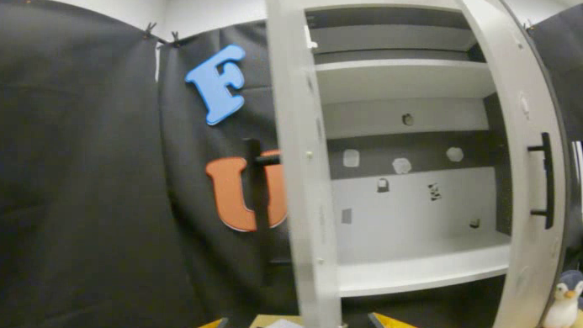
- which of the point at [225, 8] and the point at [132, 177] does the camera see from farther away
A. the point at [132, 177] B. the point at [225, 8]
- B
- So which is further, the point at [230, 13] or the point at [288, 46]?
A. the point at [230, 13] B. the point at [288, 46]
- A
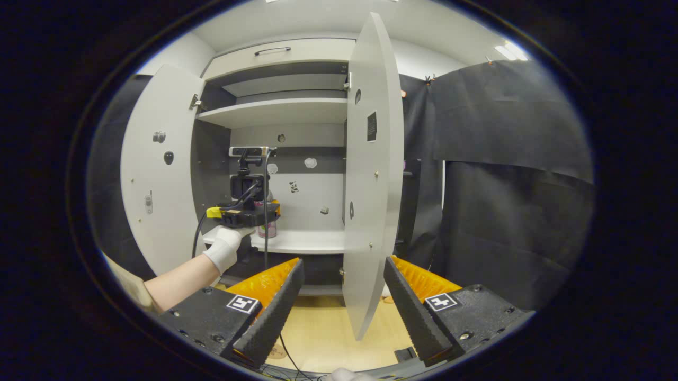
- which of the point at [293, 251] and the point at [223, 182] does the camera see from farther away
A. the point at [293, 251] B. the point at [223, 182]
- B
- So which is further, the point at [222, 145] or the point at [266, 102]?
A. the point at [222, 145] B. the point at [266, 102]
- A
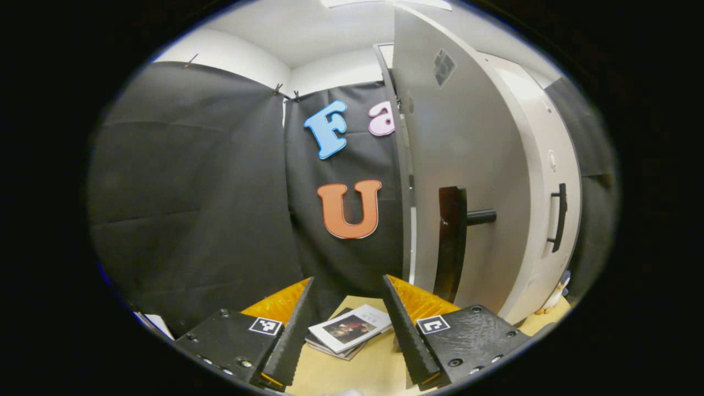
- which of the point at [342, 110] and the point at [253, 158] does the camera see from farther away
A. the point at [253, 158] B. the point at [342, 110]
- B
- So which is further, the point at [311, 175] or the point at [392, 282]?
A. the point at [311, 175] B. the point at [392, 282]
- A
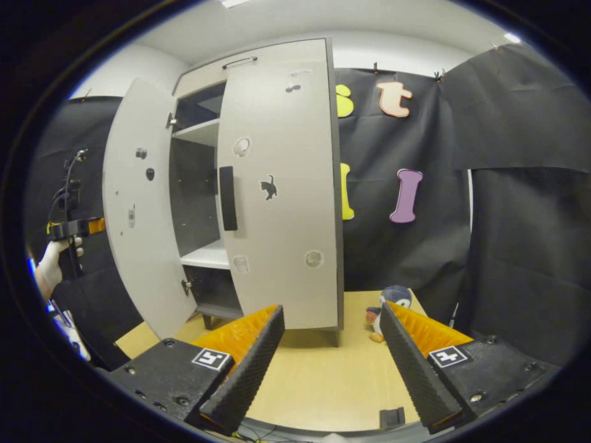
- which of the point at [366, 290] and the point at [423, 179] does the camera see from farther away
A. the point at [366, 290] B. the point at [423, 179]
- A
- So which is further, the point at [218, 338] or the point at [413, 89]?
A. the point at [413, 89] B. the point at [218, 338]
- A
